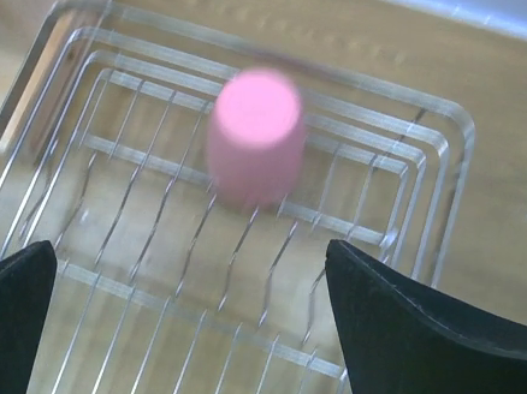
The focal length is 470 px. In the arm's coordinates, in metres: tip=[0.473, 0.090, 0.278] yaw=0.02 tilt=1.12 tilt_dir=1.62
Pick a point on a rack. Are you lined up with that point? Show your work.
Rack: pixel (189, 360)
Where the gripper would land, going straight down: (222, 287)
Error right in the picture ≈ -0.029 m
Error up in the picture ≈ -0.059 m
Picture right, in the arm's axes = (cos(yaw), sin(yaw)) = (cos(0.02), sin(0.02)) = (1.000, 0.020)
Picture up, in the arm's axes = (-sin(yaw), cos(yaw)) = (-0.020, 1.000)
Move = error right × picture right + error up × picture up = -0.029 × (1.000, 0.020) + (-0.059) × (-0.020, 1.000) = (-0.028, -0.060) m
Goal = tip + move = (0.473, 0.090) + (-0.028, -0.060) = (0.445, 0.030) m
Length of the move = √((-0.028)² + (-0.060)²) = 0.066 m
Lined up (within 0.02 m)? 0.066 ≥ 0.02, so no
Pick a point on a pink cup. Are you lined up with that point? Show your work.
Pink cup: pixel (256, 133)
Where the gripper would land, going straight down: (222, 287)
Error right in the picture ≈ 0.028 m
Error up in the picture ≈ 0.085 m
Picture right, in the arm's axes = (cos(yaw), sin(yaw)) = (cos(0.02), sin(0.02)) = (1.000, 0.020)
Picture up, in the arm's axes = (-sin(yaw), cos(yaw)) = (-0.020, 1.000)
Move = error right × picture right + error up × picture up = 0.028 × (1.000, 0.020) + 0.085 × (-0.020, 1.000) = (0.026, 0.086) m
Goal = tip + move = (0.473, 0.090) + (0.026, 0.086) = (0.499, 0.176) m
Length of the move = √(0.026² + 0.086²) = 0.090 m
Lined up (within 0.02 m)? 0.090 ≥ 0.02, so no
